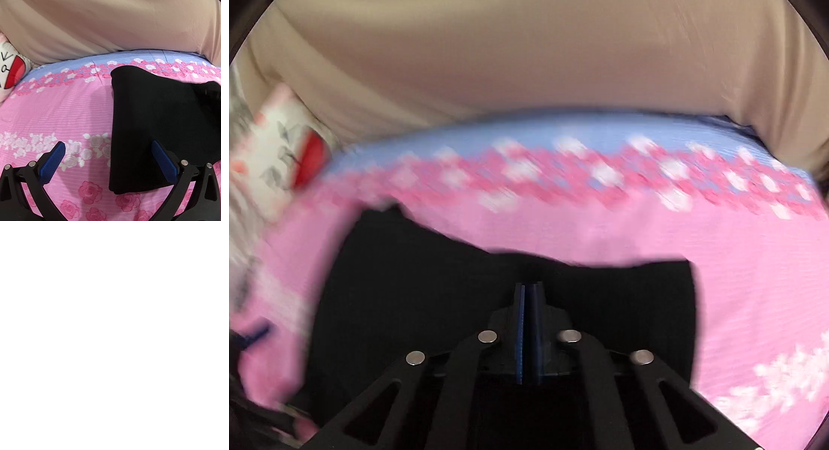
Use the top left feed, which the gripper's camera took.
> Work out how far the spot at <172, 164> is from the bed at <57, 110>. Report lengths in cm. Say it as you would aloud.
twenty-five centimetres
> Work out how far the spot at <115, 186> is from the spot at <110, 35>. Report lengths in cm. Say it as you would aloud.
forty-three centimetres
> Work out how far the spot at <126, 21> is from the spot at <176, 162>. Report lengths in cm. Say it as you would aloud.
thirty-eight centimetres
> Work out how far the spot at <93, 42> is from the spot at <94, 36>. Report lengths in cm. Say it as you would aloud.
three centimetres
